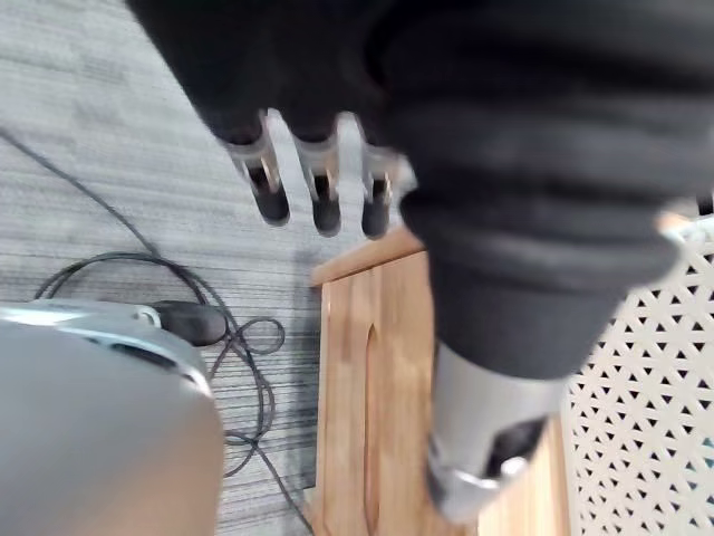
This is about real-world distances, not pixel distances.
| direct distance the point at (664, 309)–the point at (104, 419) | 28 cm |
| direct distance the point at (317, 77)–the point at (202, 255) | 56 cm |
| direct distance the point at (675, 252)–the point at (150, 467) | 17 cm |
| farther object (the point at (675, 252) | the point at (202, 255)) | the point at (202, 255) |
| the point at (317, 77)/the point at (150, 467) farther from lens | the point at (150, 467) |
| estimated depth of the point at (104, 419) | 13 cm |
